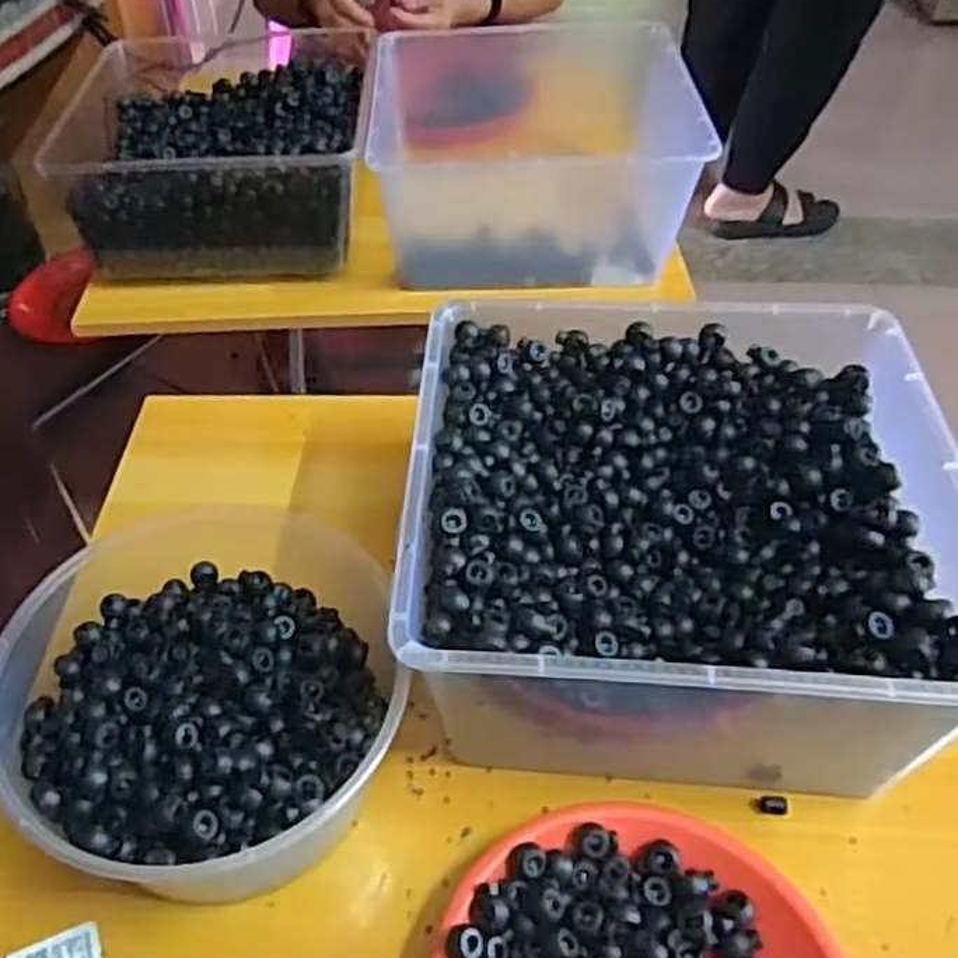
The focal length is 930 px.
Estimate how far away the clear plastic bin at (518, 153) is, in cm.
93.4
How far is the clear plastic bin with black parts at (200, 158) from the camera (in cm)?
98.1
